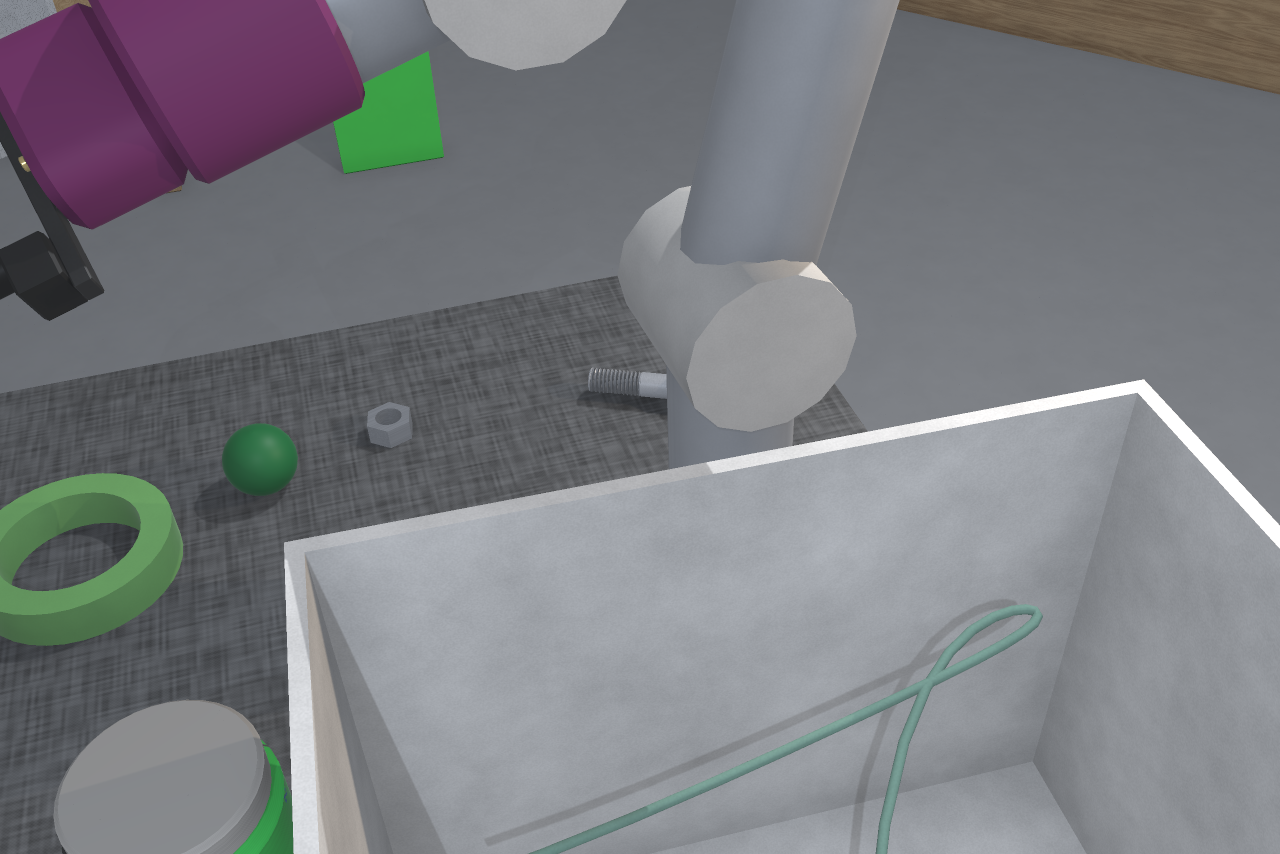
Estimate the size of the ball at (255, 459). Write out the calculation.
True span ≈ 4.2 cm
Endpoints: (222, 459), (297, 459)
Apparent span = 297 - 222 = 75 px
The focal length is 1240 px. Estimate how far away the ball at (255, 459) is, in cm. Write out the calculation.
Distance from the camera = focal length · true span / apparent span = 1240 · 4.2 / 75 = 69.4 cm
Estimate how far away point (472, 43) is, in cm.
41.1
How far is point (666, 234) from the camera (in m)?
0.525
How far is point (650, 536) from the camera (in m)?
0.419
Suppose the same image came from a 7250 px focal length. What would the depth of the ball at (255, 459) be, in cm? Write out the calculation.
Distance from the camera = focal length · true span / apparent span = 7250 · 4.2 / 75 = 406.0 cm
